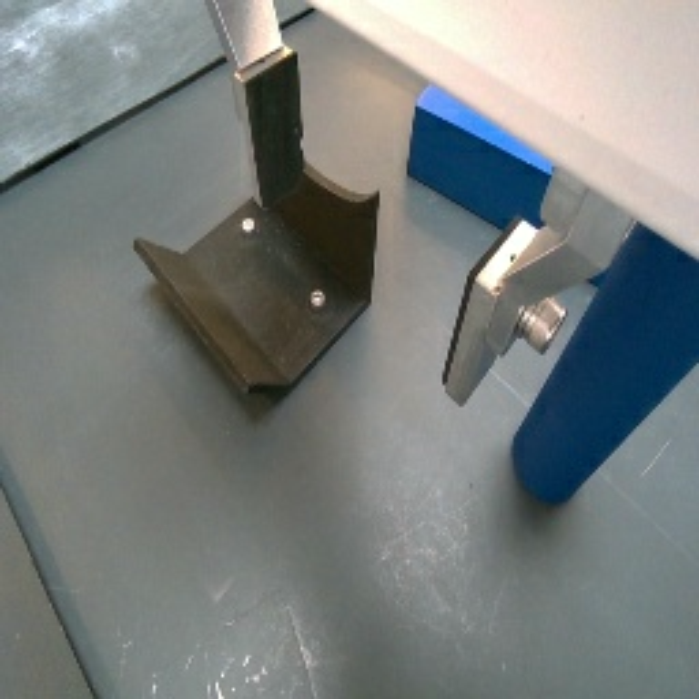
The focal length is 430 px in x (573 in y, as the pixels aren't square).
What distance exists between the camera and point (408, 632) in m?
0.21

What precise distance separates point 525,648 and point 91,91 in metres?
0.46

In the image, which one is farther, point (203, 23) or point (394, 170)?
point (203, 23)

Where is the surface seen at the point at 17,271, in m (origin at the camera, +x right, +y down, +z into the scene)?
(-0.240, -0.043, 0.312)

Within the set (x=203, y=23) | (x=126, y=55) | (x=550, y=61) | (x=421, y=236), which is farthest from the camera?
(x=203, y=23)

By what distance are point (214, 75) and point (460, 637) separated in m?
0.43

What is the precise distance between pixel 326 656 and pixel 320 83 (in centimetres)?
37.9

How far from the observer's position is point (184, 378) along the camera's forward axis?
275 mm

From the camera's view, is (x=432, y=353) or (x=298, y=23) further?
(x=298, y=23)

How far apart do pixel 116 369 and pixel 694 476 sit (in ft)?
1.18

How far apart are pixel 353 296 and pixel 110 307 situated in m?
0.17

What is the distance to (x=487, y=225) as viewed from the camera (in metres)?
0.34

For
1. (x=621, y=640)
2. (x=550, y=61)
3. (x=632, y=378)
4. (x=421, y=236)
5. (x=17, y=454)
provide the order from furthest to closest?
(x=421, y=236) → (x=17, y=454) → (x=621, y=640) → (x=632, y=378) → (x=550, y=61)

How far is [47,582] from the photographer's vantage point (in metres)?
0.22

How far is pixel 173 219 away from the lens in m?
0.34

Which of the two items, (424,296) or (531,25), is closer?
(531,25)

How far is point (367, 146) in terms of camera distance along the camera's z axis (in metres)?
0.38

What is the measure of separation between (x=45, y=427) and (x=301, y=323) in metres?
0.17

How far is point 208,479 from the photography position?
0.25 metres

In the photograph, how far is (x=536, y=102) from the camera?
2.66 inches

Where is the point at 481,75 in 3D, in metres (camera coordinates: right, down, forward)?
(0.024, -0.035, 0.073)

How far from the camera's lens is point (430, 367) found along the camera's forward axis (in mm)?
280

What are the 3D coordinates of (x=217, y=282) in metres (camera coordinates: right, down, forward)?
(-0.088, -0.035, 0.301)
